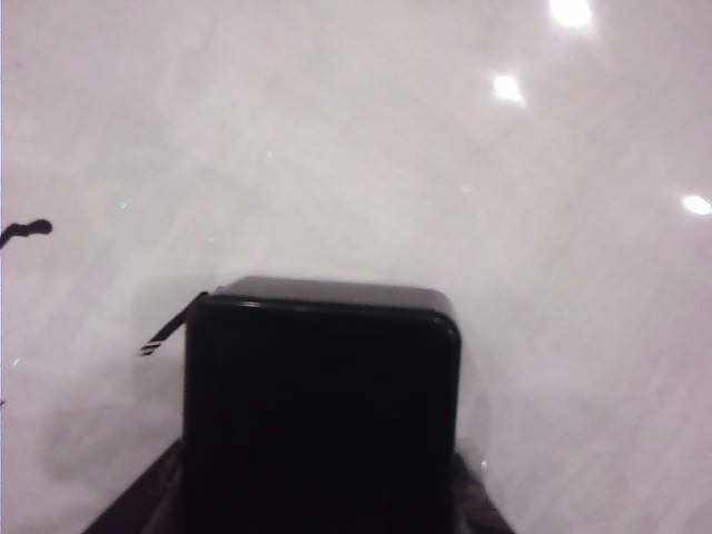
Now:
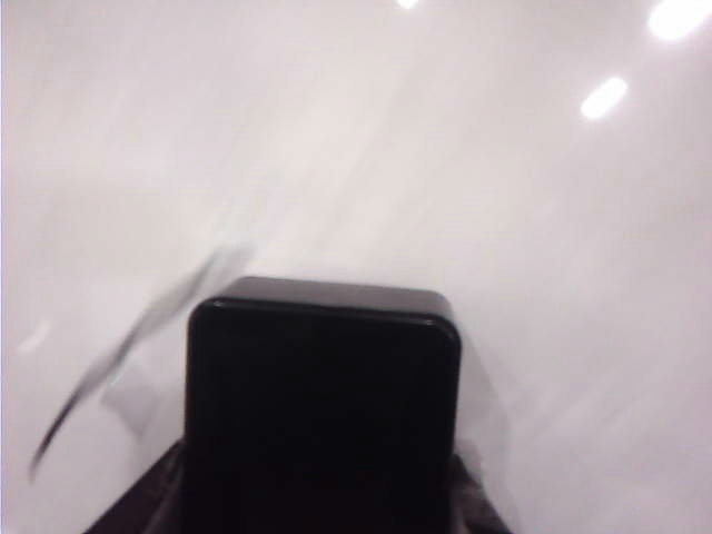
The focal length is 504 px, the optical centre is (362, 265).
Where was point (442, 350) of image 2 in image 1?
moved
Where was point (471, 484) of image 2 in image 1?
on the gripper
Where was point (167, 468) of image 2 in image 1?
on the gripper
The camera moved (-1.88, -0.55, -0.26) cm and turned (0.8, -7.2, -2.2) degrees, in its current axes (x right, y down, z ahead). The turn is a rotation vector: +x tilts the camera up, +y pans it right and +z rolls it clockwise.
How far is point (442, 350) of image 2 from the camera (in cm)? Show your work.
In image 1: it moved, so can't triangulate
Estimated depth ≈ 10.0 cm
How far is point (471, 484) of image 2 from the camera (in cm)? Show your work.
In image 1: it moves with the camera, so can't triangulate
Estimated depth ≈ 9.0 cm
